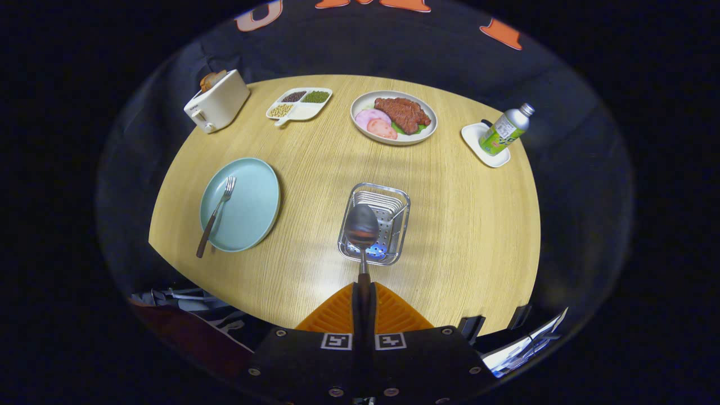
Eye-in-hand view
The pale wood-grain worktop seen at (461, 225) and the spot at (361, 111): distance (cm)? -> Approximately 34.4 cm
Judging from the image, how far is the fork seen at (216, 212) from the plate seen at (241, 203) (cm)? -> Approximately 6.4 cm
If I'm looking through this camera, how far away is the plate seen at (241, 203) (cm)? -> Approximately 30.6 cm
From where the camera stands, is the pale wood-grain worktop seen at (461, 225) or the spot at (439, 114) closer? -> The pale wood-grain worktop seen at (461, 225)
From the camera, how far is the spot at (361, 111) (cm)? -> Approximately 35.8 cm
From the spot at (270, 106), how far is the spot at (342, 91) (cm)? -> Approximately 21.2 cm
Looking at this photo, is the spot at (259, 271) farther from the camera than the spot at (361, 144)? -> No
In this picture, how far from the camera is the fork seen at (216, 212) (cm)? -> Approximately 28.7 cm
